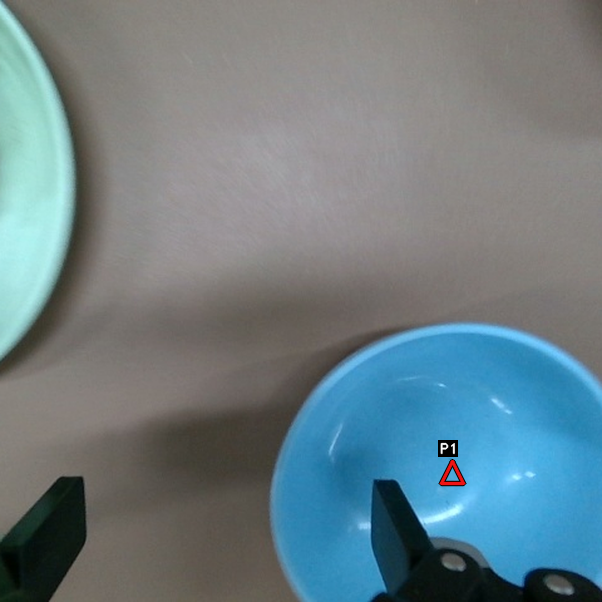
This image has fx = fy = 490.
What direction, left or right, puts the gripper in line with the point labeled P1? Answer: right
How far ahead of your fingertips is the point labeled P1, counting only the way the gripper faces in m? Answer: 0.053
